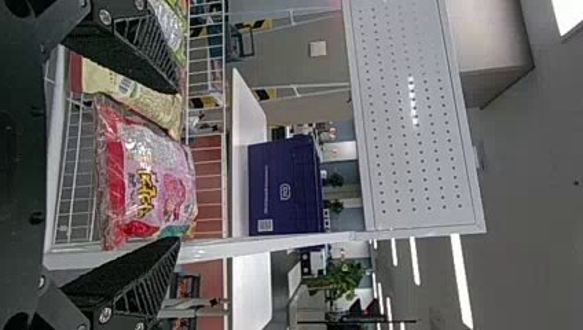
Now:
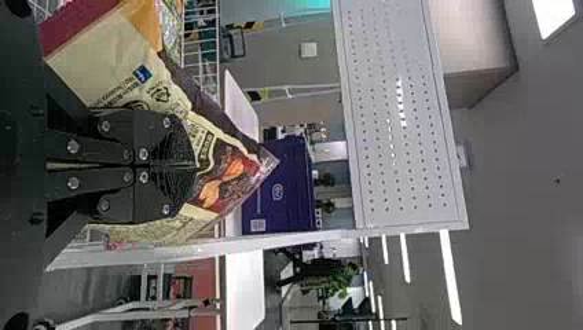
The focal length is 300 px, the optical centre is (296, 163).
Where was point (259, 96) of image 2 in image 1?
[267, 95]
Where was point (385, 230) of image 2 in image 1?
[395, 232]
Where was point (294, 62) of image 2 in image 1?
[304, 61]
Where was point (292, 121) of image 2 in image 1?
[300, 121]
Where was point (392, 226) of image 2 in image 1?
[403, 228]
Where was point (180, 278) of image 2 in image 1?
[188, 277]
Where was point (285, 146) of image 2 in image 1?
[293, 146]
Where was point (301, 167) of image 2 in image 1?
[309, 166]
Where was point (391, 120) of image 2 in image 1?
[403, 117]
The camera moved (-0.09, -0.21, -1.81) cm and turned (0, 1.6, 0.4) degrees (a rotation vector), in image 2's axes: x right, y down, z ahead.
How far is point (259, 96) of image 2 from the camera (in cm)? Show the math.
Match in image 1: (267, 95)
Lens distortion: small
Without the rotation = (267, 95) rotated by (0, -1.6, -0.4) degrees = (258, 95)
Shift in x = 258 - 259 = -1 px, too small to triangulate
Estimated depth ≈ 237.3 cm
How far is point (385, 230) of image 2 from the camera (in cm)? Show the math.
Match in image 1: (395, 232)
Lens distortion: small
Without the rotation = (395, 232) rotated by (0, -1.6, -0.4) degrees = (386, 231)
Shift in x = 386 - 385 = 1 px, too small to triangulate
Estimated depth ≈ 51.6 cm
